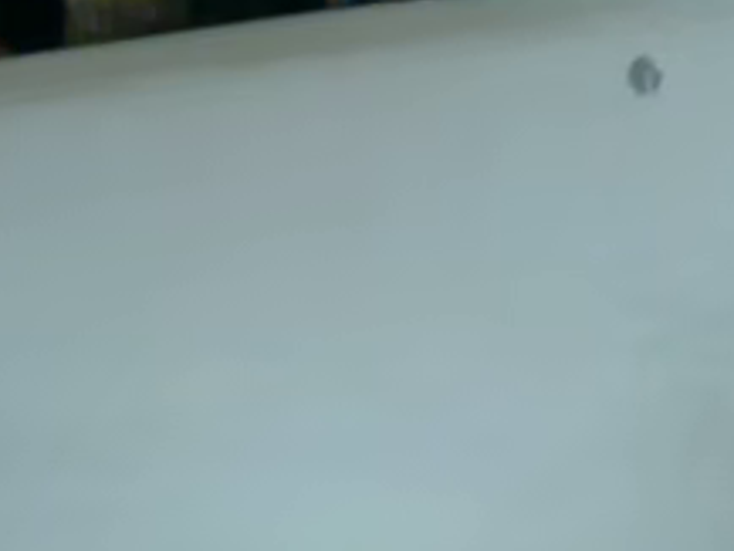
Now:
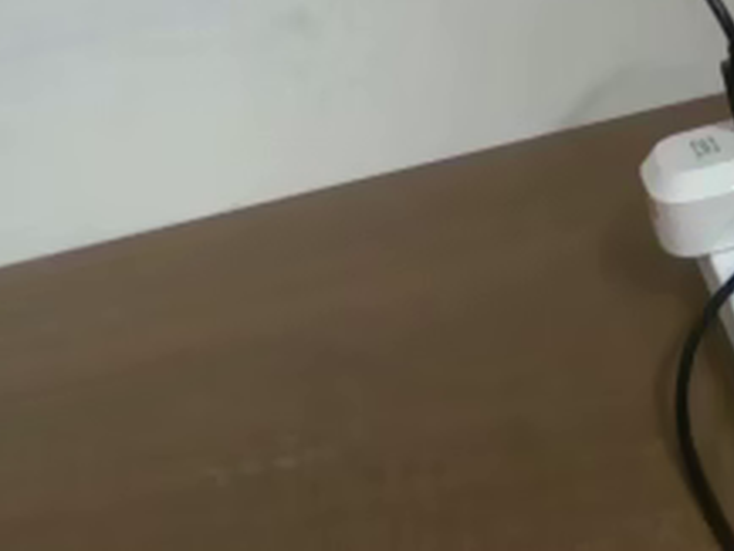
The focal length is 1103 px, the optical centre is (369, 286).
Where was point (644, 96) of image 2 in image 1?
out of view
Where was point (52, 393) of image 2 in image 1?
out of view
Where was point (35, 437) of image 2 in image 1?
out of view
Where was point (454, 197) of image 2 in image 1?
out of view
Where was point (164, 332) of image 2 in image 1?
out of view
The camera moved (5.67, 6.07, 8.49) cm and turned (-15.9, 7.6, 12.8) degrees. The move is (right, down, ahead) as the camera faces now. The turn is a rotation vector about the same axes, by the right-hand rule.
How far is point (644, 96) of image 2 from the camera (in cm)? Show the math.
In image 1: out of view, so can't triangulate
Depth by eye ≈ 60.3 cm
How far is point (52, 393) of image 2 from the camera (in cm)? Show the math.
In image 1: out of view, so can't triangulate
Depth by eye ≈ 52.1 cm
